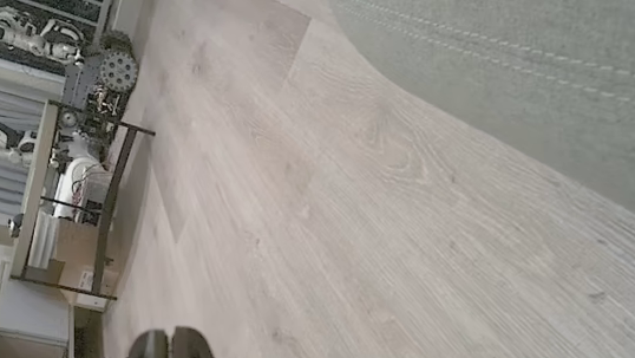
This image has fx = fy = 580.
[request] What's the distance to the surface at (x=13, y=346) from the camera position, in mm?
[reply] 2149 mm or so.
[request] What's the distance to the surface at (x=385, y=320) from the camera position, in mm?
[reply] 851 mm or so.
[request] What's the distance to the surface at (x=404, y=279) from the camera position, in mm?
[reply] 840 mm or so.
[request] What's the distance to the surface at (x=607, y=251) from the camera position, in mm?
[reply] 611 mm or so.
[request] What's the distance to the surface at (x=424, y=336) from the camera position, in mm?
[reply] 777 mm or so.
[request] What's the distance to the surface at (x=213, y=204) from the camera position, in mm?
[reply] 1603 mm or so.
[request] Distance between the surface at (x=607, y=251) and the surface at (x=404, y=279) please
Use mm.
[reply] approx 278 mm
